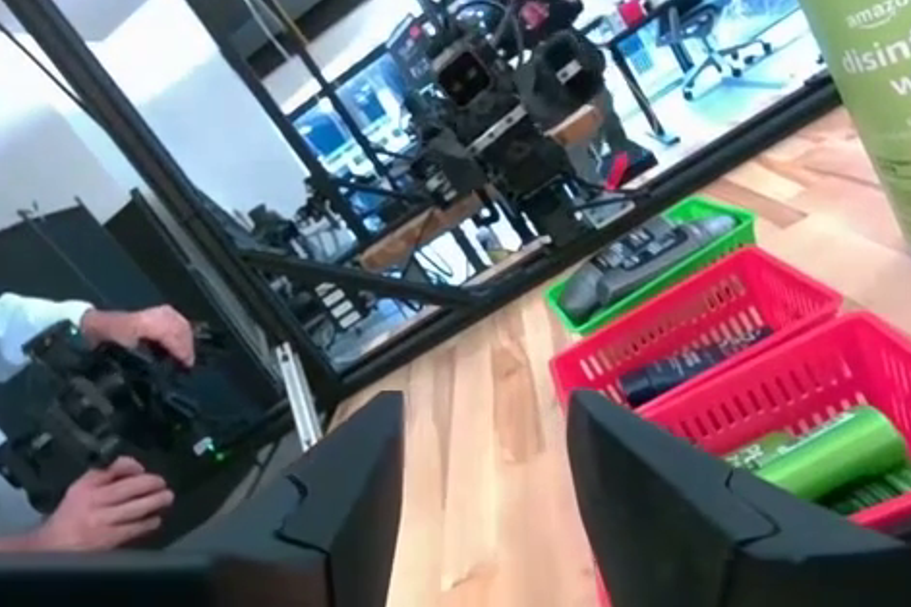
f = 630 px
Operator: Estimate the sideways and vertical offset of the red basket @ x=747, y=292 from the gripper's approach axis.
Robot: Right 0.192 m, down 0.073 m
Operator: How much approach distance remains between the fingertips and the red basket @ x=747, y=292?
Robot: 0.295 m
